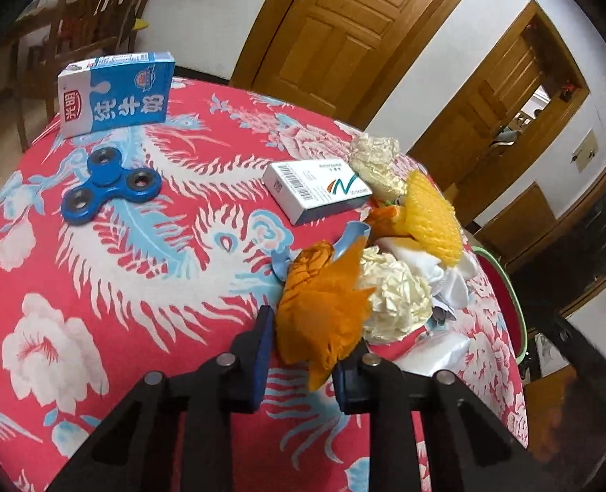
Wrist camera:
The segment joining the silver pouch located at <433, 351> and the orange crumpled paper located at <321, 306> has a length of 0.09 metres.
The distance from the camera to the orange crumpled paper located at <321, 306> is 0.10 metres.
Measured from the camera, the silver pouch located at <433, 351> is 0.13 metres away.
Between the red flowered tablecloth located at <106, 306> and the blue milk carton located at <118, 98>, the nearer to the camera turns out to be the red flowered tablecloth.
